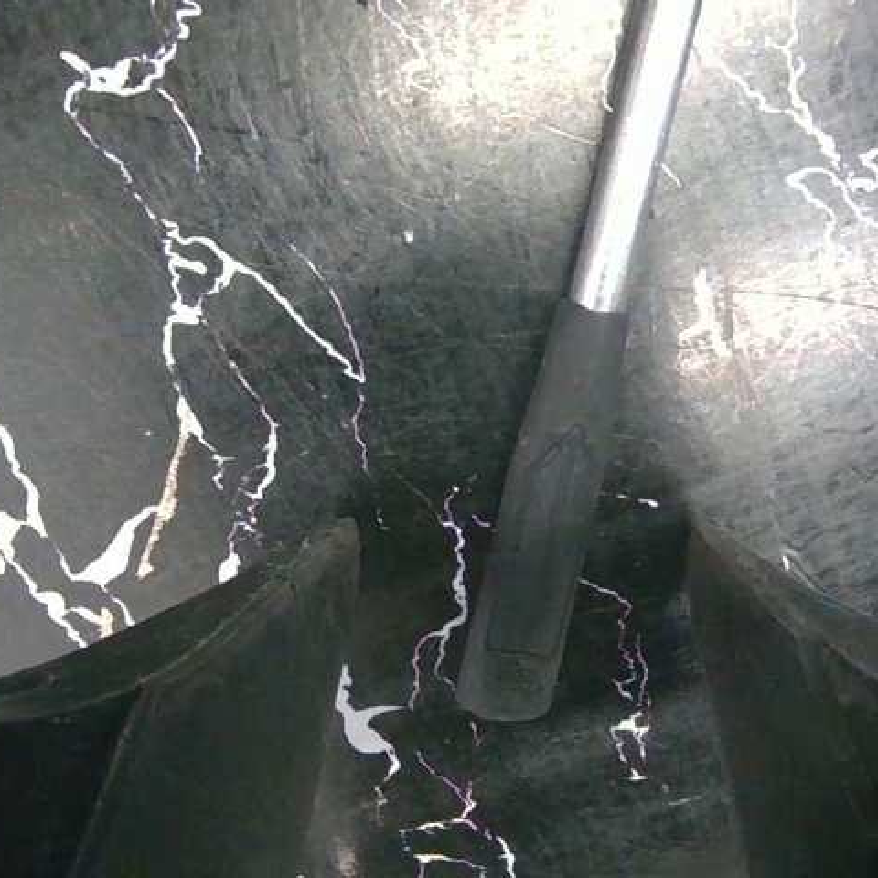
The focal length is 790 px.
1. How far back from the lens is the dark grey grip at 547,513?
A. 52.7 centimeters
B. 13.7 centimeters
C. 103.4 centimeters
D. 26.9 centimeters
B.
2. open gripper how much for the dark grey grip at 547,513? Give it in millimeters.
16 millimeters
